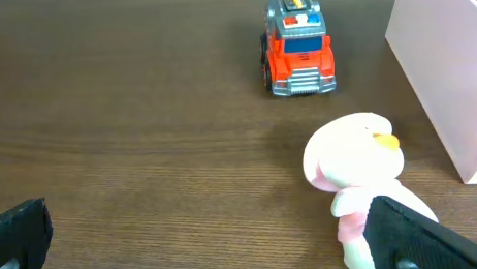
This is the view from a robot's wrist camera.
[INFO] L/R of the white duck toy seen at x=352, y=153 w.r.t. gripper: right
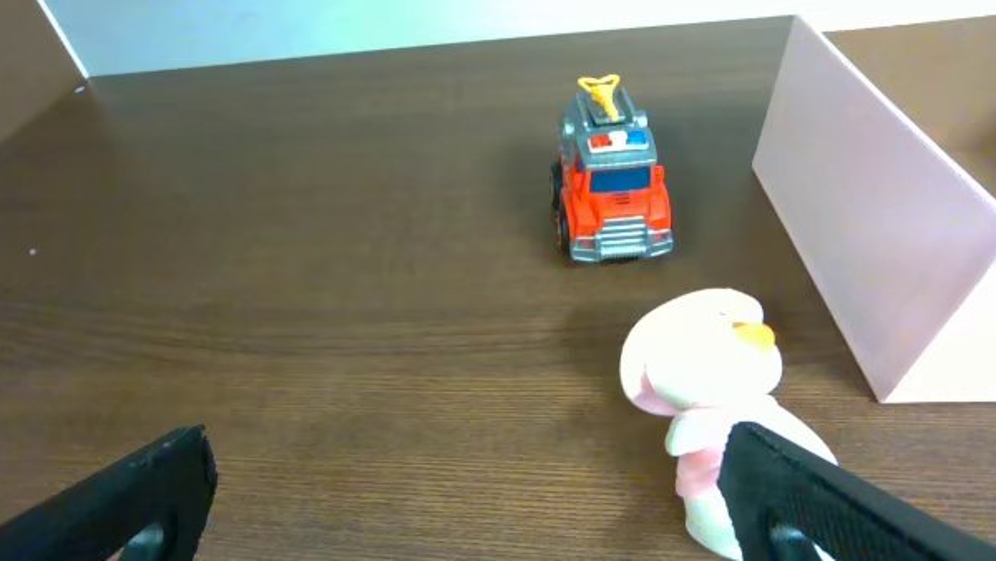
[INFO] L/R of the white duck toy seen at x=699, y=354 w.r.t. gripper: right
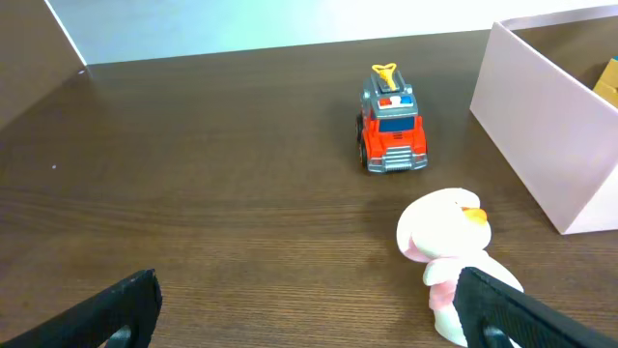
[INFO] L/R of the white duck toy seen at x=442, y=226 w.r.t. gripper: right
